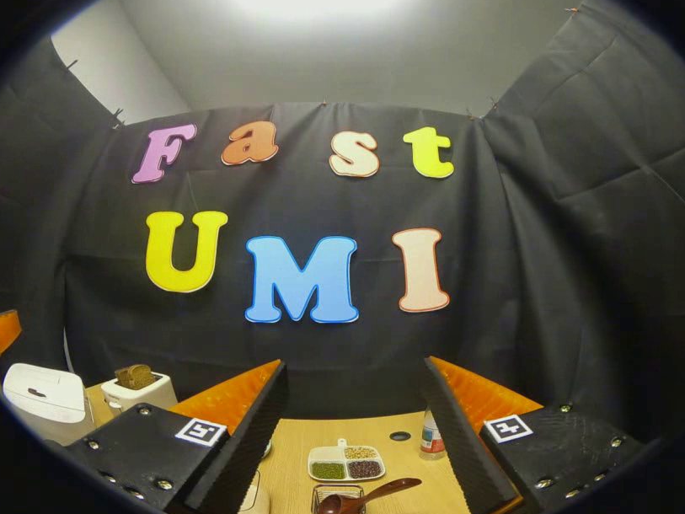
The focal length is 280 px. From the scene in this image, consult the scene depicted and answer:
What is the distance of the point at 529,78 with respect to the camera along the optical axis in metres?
0.64

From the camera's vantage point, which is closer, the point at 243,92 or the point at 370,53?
the point at 370,53

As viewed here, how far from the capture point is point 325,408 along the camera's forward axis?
787 mm

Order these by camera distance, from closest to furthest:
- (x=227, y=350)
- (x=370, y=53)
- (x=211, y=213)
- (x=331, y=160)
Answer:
(x=227, y=350)
(x=211, y=213)
(x=331, y=160)
(x=370, y=53)

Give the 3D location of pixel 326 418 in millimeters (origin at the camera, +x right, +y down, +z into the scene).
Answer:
(-60, 627, 776)

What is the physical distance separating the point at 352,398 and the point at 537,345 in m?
0.62

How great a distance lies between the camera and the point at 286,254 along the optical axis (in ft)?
3.00

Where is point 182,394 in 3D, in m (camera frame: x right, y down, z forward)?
(-0.596, 0.583, 0.751)

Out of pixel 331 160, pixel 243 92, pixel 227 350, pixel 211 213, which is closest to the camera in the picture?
pixel 227 350

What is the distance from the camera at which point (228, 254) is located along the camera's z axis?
0.90m

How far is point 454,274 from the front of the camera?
35.49 inches

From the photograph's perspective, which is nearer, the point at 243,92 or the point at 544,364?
the point at 544,364

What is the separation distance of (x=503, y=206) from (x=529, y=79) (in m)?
0.63

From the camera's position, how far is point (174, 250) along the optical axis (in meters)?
0.88

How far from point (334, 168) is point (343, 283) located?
0.51 m

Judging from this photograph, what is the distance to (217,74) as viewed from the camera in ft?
6.74

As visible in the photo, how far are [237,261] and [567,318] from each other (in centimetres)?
107.4

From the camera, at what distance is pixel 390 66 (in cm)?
192.8

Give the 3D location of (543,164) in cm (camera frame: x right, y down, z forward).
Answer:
(66.8, -34.3, 66.9)

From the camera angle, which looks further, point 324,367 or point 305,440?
point 324,367

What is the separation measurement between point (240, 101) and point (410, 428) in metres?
3.59

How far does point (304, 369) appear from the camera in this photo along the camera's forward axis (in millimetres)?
823

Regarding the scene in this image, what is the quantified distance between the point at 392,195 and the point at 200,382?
107.1 centimetres
